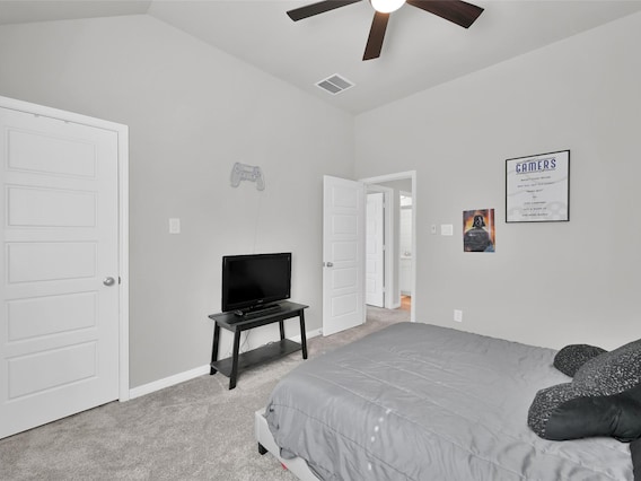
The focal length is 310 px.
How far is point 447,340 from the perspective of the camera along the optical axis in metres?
2.16

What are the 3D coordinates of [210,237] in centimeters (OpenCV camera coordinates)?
(-107, -3, 299)

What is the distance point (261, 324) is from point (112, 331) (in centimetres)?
117

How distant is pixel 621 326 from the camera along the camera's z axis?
2.68m

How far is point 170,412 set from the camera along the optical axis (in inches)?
90.2

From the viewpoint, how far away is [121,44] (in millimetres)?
2432

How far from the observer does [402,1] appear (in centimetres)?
195

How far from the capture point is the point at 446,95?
12.1ft

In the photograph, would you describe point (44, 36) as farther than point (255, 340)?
No

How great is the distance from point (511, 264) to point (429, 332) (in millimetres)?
1557

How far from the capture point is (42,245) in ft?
6.88

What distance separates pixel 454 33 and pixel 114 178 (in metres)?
3.12

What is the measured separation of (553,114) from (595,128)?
36 centimetres

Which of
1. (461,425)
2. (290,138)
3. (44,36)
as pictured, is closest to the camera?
(461,425)

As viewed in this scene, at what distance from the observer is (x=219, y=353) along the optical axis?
121 inches

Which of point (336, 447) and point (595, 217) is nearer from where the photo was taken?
point (336, 447)

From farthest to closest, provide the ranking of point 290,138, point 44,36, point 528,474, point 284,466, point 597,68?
point 290,138
point 597,68
point 44,36
point 284,466
point 528,474

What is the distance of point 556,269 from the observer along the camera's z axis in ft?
9.79

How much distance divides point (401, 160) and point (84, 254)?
140 inches

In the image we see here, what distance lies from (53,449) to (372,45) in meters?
3.47

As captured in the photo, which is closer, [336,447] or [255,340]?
[336,447]

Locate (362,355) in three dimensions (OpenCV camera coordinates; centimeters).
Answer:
(25, 69, 189)

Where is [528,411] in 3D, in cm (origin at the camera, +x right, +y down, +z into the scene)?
(83, 68, 126)
